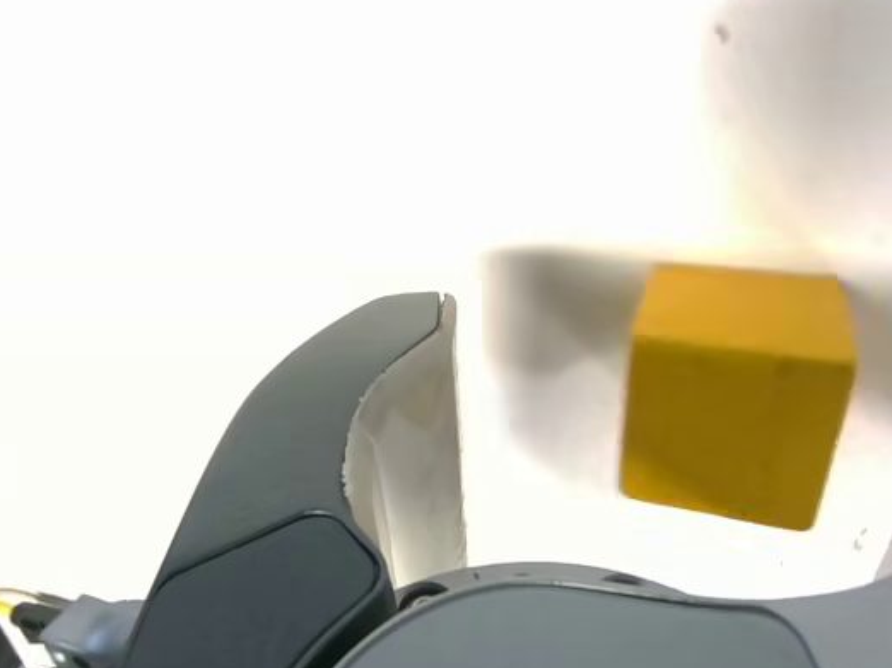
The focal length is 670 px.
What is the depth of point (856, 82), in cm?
12.2
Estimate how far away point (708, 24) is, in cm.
12.7
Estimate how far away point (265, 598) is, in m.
0.066
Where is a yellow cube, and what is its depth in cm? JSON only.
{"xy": [737, 393], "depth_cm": 12.1}
